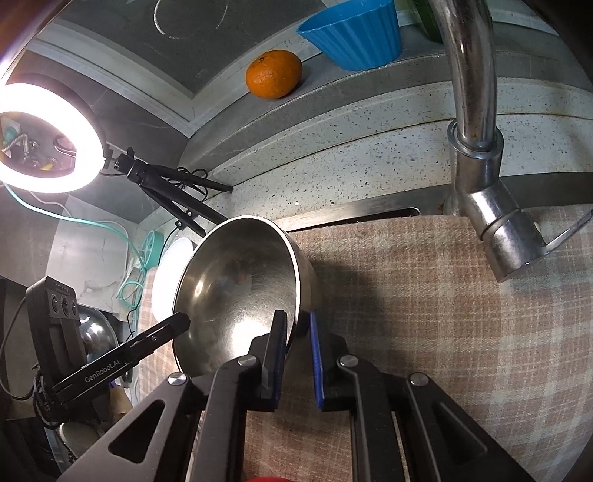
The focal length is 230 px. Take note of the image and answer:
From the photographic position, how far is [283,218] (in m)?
0.29

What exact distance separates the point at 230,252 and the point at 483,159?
20.9 centimetres

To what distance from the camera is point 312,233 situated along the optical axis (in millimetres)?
213

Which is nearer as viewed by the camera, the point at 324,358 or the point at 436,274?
the point at 324,358

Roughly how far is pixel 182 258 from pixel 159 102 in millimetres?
349

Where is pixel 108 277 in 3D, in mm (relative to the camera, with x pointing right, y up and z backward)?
(-568, -59, -509)

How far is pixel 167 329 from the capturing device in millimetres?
168

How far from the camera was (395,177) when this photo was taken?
0.22 metres

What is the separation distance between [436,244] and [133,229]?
0.77 meters

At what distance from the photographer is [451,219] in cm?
14.2

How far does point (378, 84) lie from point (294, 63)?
100mm

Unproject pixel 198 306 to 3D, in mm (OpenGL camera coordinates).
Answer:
(-97, -48, -206)

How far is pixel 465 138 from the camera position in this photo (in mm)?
83

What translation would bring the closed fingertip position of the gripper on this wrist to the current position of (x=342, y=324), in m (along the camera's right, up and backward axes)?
(0.034, -0.016, -0.044)

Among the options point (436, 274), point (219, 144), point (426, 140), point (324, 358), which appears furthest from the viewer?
point (219, 144)

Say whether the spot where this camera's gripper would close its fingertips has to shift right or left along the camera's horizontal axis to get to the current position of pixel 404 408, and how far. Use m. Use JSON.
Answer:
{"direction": "right", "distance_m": 0.036}

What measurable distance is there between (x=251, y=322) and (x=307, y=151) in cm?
23.2

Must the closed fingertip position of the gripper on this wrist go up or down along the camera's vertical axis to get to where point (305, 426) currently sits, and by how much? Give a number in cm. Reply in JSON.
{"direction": "down", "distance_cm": 10.9}

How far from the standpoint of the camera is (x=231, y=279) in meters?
0.21

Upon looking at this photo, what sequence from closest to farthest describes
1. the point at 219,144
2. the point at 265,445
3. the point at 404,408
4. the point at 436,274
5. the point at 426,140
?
the point at 404,408
the point at 436,274
the point at 265,445
the point at 426,140
the point at 219,144

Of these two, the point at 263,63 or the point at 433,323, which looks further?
the point at 263,63

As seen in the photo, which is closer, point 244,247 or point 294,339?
point 294,339

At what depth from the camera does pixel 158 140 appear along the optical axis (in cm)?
35.1

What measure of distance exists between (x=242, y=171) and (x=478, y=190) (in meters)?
0.33

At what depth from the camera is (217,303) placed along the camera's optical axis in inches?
8.20

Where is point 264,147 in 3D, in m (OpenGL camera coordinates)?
(-0.047, 0.154, -0.292)

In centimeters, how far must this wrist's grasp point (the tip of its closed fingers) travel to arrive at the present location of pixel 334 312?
5.9
